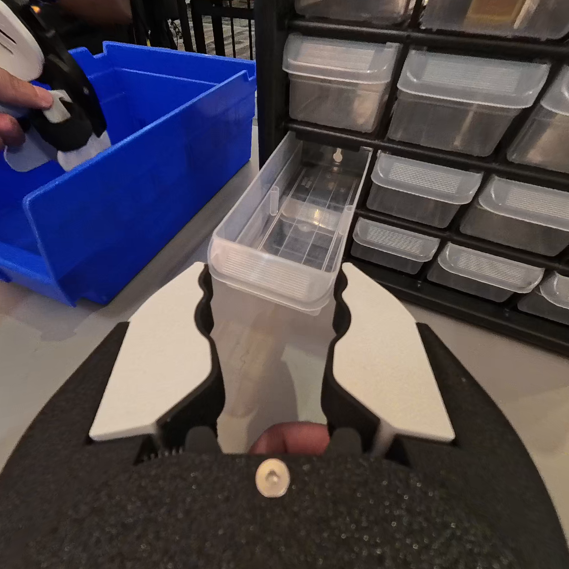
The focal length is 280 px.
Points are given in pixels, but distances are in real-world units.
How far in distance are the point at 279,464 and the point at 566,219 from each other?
0.591 ft

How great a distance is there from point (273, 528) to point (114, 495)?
0.089ft

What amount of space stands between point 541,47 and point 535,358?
18.6cm

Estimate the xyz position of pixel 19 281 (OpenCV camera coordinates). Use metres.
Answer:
(-0.184, -0.003, 0.186)

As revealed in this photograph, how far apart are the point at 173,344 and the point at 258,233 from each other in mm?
96

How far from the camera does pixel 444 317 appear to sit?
0.22 meters

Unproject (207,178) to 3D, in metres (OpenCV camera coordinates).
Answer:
(-0.080, -0.111, 0.286)

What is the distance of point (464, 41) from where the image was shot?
0.12 meters

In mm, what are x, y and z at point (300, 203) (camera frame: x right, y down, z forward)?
(10, -53, 182)

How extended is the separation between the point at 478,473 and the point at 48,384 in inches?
8.89

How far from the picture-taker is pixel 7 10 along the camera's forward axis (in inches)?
7.00

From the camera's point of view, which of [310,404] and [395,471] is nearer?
[395,471]

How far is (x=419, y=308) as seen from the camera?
225mm

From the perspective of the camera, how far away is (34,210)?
5.32 inches

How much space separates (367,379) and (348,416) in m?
0.01

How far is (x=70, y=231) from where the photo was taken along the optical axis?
0.16m

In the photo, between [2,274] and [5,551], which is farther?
[2,274]

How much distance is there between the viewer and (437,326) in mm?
215

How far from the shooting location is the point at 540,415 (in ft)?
0.58

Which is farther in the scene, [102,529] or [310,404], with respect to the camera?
[310,404]

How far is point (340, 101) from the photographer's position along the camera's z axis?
6.12 inches
